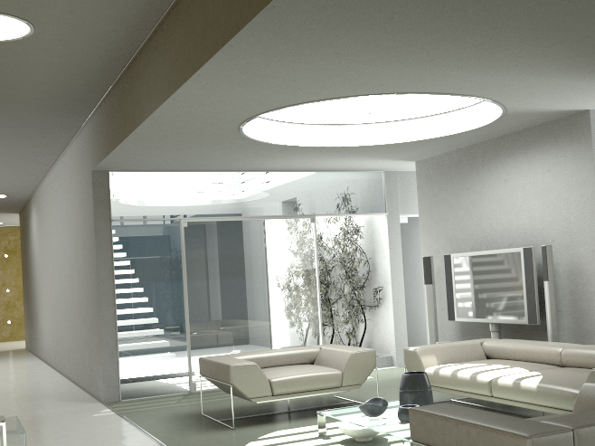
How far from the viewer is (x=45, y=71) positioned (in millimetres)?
7387

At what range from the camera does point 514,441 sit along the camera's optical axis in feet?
11.2

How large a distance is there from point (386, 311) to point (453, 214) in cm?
215

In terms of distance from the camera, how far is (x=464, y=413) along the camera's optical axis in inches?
155

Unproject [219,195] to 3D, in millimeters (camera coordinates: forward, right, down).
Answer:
(10096, -972, -336)

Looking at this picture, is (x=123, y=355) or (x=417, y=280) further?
(x=417, y=280)

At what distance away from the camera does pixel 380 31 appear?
4666 millimetres

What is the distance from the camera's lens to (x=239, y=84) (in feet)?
18.9

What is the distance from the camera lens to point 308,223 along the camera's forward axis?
34.4 ft

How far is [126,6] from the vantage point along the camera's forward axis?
5818mm

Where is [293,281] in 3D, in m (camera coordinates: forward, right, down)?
(10.33, -0.05, 0.76)

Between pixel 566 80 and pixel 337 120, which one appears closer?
pixel 566 80

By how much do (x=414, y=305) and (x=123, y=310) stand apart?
409 cm

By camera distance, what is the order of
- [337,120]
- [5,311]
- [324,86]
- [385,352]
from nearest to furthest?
[324,86], [337,120], [385,352], [5,311]

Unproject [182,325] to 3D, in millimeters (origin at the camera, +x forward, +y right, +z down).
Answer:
(9776, -1394, 1241)

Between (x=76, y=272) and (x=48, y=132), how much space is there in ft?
6.54

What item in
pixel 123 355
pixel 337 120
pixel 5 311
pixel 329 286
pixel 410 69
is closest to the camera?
pixel 410 69

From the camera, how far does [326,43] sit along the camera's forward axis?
4867 mm

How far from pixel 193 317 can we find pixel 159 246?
3.13 feet

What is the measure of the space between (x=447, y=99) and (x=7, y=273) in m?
18.4

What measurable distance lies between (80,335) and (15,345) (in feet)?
37.7

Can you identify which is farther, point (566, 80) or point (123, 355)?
point (123, 355)

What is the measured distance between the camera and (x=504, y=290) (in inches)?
325
